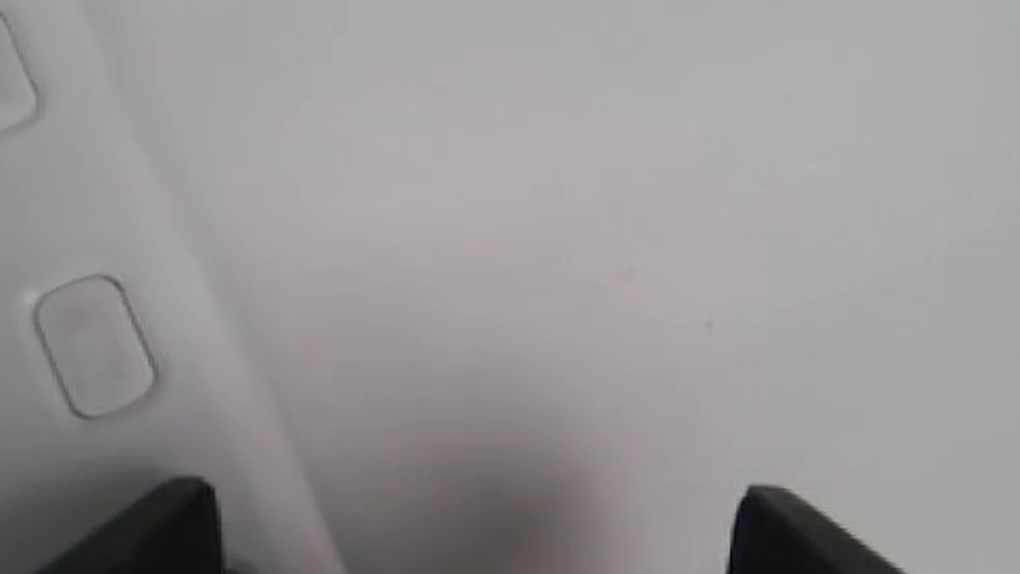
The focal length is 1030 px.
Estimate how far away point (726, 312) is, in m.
0.17
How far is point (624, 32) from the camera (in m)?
0.17
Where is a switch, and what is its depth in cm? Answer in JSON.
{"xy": [86, 326], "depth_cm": 13.2}
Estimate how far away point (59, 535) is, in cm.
12.6
